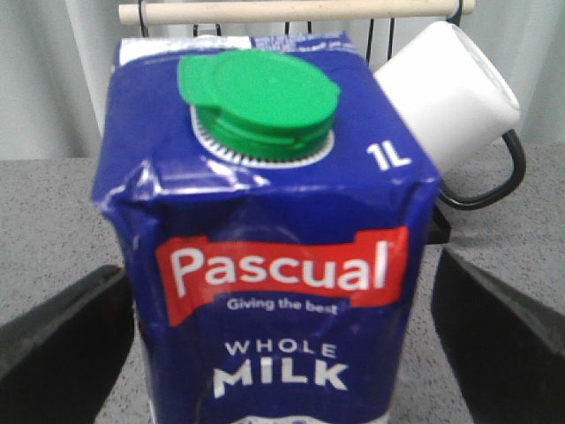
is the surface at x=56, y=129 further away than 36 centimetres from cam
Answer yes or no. yes
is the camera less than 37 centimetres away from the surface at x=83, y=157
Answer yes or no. no
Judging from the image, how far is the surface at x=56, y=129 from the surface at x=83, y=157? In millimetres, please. Somewhere around 46 millimetres.
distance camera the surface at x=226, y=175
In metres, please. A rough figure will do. Somewhere near 0.09 metres.
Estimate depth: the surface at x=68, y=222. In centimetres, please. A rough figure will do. Close to 38 centimetres.
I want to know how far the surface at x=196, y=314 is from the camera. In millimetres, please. It's 99 millimetres away.
